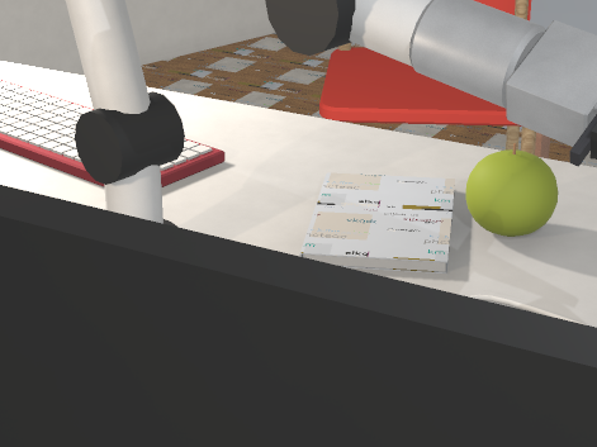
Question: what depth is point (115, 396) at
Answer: 41.4 centimetres.

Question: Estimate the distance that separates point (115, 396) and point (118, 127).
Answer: 65.1 centimetres.

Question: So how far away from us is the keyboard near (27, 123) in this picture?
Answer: 143.5 centimetres.

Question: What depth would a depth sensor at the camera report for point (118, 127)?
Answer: 104.5 centimetres.

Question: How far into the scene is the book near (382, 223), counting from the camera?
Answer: 119.6 centimetres.

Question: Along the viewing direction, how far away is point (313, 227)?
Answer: 118.9 centimetres.

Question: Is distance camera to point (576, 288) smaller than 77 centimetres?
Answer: No.

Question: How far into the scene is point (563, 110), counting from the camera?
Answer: 72.6 centimetres.

